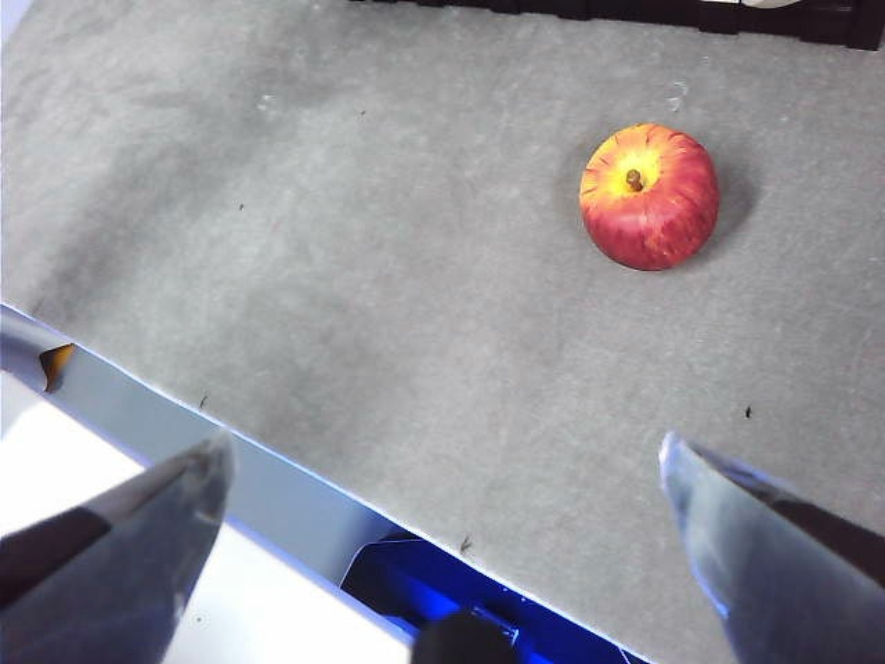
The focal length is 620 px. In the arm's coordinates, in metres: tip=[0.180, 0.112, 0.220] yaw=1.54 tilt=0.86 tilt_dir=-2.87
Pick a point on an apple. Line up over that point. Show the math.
Apple: at (650, 192)
Where the gripper would land: (586, 553)
Gap right in the picture: about 0.053 m
Gap up in the picture: about 0.160 m
Picture right, in the arm's axes = (cos(yaw), sin(yaw)) = (cos(1.54), sin(1.54)) = (0.031, 1.000)
Picture up, in the arm's axes = (-sin(yaw), cos(yaw)) = (-1.000, 0.031)
Move = gap right * picture right + gap up * picture up = 0.053 * (0.031, 1.000) + 0.160 * (-1.000, 0.031) = (-0.158, 0.058) m
Target = tip + move = (0.180, 0.112) + (-0.158, 0.058) = (0.022, 0.170) m
Length of the move = sqrt((-0.158)^2 + 0.058^2) = 0.168 m
Lined up before moving (within 0.02 m)? 0.168 >= 0.02, so no
